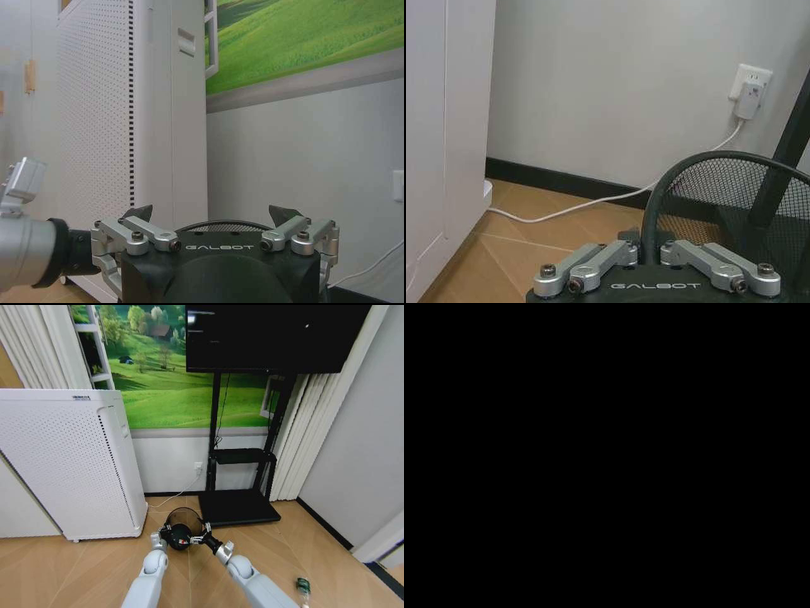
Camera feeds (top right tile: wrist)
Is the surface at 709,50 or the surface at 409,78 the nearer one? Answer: The surface at 409,78.
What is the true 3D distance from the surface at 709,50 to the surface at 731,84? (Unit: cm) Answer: 10.0 cm.
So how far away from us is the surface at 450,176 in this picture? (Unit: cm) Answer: 47.6 cm.
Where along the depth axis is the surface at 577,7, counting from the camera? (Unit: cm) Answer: 74.8 cm.
